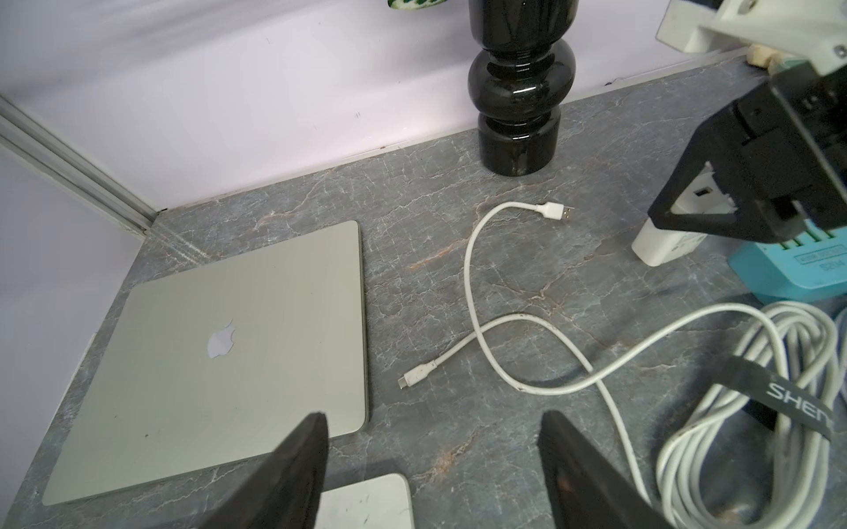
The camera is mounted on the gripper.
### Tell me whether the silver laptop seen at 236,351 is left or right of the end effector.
That's left.

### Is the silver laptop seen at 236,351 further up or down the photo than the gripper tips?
The silver laptop seen at 236,351 is further up in the photo.

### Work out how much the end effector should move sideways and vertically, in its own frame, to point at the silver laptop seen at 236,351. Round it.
Move the gripper 0.19 m left and 0.12 m down.

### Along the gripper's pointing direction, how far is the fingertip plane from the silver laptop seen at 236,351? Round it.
0.16 m.

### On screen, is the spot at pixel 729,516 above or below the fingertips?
In the image, the spot at pixel 729,516 is below the fingertips.

